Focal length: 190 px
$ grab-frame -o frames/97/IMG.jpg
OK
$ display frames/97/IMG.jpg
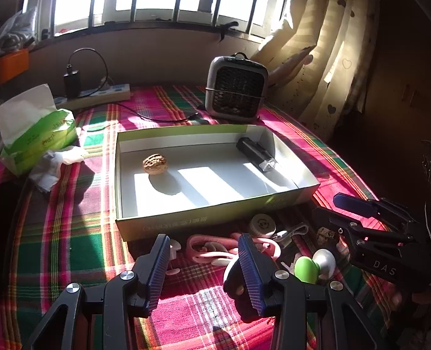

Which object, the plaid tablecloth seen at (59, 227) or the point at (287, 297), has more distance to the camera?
the plaid tablecloth seen at (59, 227)

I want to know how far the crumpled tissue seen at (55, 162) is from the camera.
182 millimeters

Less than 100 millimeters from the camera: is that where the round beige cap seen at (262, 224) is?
no

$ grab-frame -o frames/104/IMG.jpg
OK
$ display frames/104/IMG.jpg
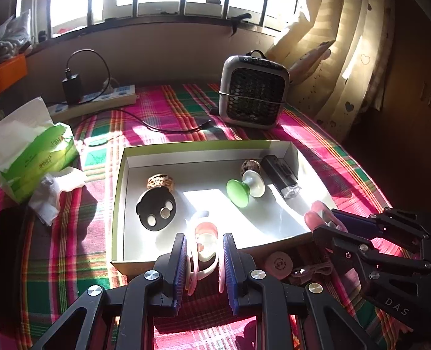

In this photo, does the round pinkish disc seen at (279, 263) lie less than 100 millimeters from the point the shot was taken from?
no

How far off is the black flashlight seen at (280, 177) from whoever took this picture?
234 millimeters

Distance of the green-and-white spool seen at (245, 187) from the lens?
196 millimeters

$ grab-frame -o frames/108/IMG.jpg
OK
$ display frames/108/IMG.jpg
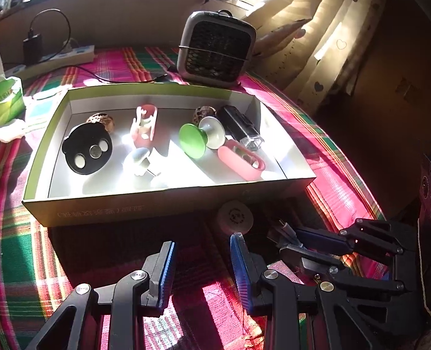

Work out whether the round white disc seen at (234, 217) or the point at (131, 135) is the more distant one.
the point at (131, 135)

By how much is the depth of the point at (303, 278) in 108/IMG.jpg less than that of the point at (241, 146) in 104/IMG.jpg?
124 millimeters

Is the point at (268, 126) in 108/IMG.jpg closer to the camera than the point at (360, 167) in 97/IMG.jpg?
yes

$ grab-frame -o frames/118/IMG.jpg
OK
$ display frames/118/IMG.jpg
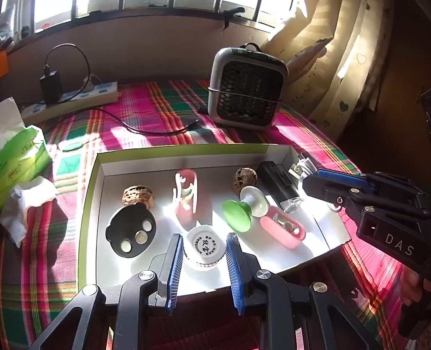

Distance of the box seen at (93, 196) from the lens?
148 millimeters

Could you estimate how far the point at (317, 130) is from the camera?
407 millimeters

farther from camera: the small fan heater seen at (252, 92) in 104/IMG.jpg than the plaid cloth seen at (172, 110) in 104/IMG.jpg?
no

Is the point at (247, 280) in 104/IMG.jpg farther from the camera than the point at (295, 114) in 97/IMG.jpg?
no

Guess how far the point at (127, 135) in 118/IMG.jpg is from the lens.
249 millimeters

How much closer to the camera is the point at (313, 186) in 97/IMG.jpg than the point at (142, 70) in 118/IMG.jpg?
241 millimeters

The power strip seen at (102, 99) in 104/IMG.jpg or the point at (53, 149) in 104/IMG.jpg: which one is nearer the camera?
the point at (53, 149) in 104/IMG.jpg

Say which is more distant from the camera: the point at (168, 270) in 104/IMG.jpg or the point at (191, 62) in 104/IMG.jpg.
the point at (191, 62) in 104/IMG.jpg

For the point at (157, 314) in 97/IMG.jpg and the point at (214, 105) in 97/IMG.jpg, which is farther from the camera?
the point at (214, 105) in 97/IMG.jpg

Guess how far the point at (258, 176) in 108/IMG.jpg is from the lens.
180 millimeters

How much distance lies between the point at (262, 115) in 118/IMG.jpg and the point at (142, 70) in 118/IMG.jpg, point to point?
387 millimeters

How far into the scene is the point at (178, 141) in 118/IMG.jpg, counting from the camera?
260 millimeters

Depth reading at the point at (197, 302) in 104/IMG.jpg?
136 millimeters

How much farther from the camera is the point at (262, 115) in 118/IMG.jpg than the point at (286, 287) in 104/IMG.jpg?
218 millimeters

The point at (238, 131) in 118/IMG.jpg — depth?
302 millimeters

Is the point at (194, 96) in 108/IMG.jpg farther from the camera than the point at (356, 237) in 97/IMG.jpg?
yes

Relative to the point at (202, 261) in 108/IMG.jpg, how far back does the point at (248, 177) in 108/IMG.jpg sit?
59 millimeters

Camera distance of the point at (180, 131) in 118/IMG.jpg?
276 millimeters

